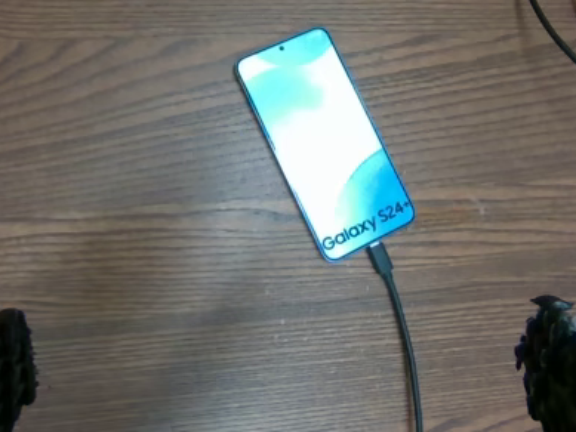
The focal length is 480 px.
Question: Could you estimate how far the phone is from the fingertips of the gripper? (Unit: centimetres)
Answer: 25.9 cm

